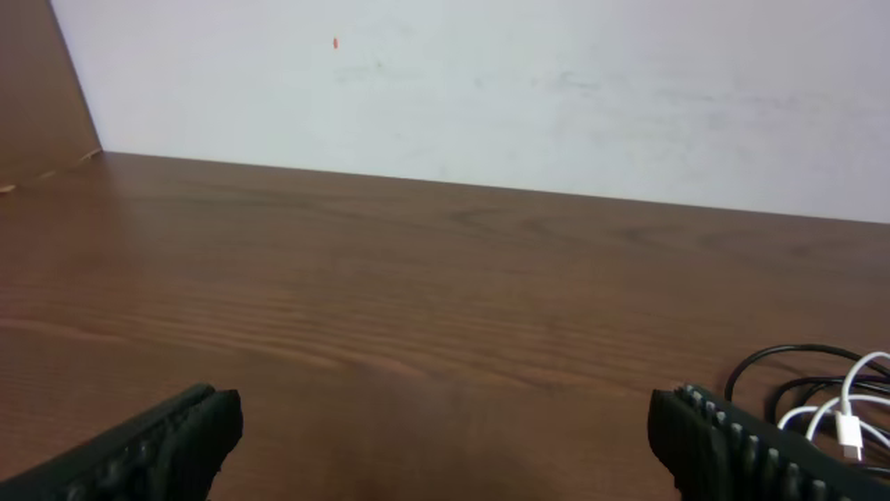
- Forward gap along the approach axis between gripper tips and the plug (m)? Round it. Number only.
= 0.12
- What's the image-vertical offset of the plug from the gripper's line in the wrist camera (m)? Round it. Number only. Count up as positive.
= -0.13
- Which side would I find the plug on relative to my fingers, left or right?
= right
